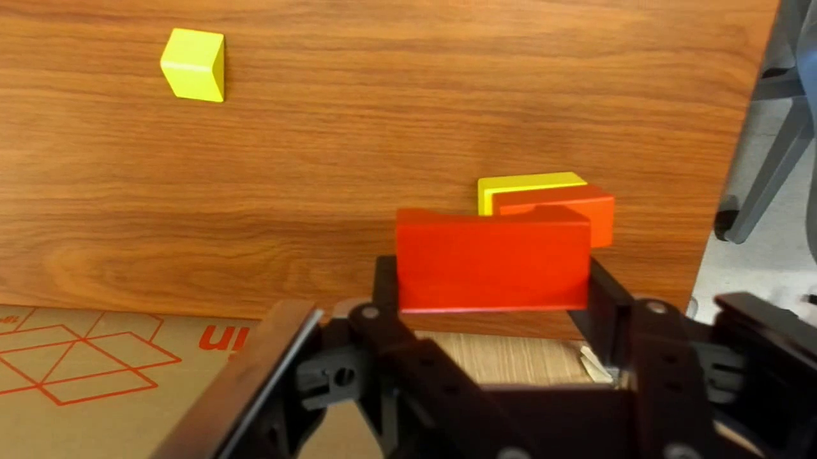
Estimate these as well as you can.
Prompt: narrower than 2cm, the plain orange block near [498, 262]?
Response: no

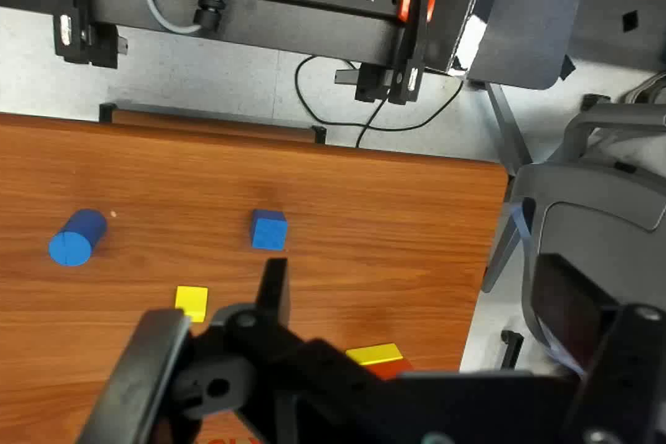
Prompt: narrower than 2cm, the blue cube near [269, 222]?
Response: no

